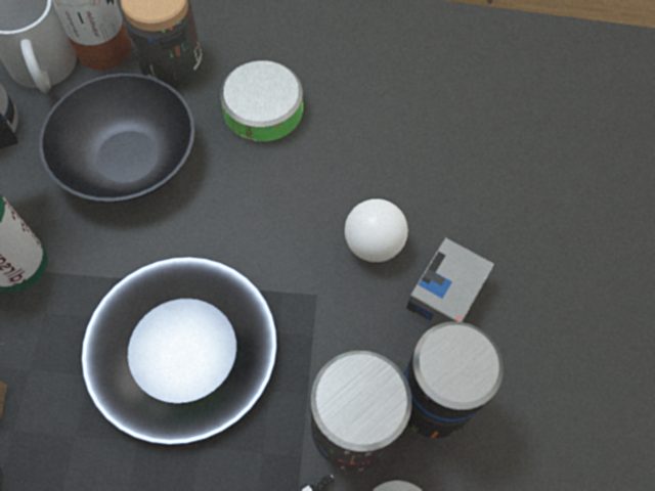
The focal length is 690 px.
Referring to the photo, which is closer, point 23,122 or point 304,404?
point 304,404

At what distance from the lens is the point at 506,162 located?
72.5 cm

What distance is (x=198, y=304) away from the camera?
0.645 m

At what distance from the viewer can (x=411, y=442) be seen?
1.967 feet

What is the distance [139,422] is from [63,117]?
0.320 meters

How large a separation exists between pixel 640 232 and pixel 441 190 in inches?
7.91

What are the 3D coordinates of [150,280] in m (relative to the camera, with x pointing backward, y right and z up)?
(-0.644, -0.164, -0.033)

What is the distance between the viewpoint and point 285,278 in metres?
0.663

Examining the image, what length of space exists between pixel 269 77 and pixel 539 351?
1.259 feet

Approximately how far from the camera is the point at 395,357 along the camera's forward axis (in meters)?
0.632

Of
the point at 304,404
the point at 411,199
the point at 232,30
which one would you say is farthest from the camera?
the point at 232,30

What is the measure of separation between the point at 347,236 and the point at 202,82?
0.853 ft

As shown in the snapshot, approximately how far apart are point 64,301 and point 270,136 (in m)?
0.259

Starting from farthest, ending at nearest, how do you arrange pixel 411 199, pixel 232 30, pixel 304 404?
1. pixel 232 30
2. pixel 411 199
3. pixel 304 404

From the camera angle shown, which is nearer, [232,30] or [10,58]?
[10,58]

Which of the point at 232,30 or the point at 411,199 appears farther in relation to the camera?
the point at 232,30

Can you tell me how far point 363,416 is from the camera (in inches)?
19.65

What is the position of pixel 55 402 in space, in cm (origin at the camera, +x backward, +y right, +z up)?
(-60.7, -23.8, -13.8)

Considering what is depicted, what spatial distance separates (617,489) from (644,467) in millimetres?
31

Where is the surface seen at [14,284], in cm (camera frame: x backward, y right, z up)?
(-63.8, -28.8, -3.6)

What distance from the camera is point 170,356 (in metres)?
0.623

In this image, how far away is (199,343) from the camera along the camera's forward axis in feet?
2.063

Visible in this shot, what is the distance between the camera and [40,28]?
691 millimetres
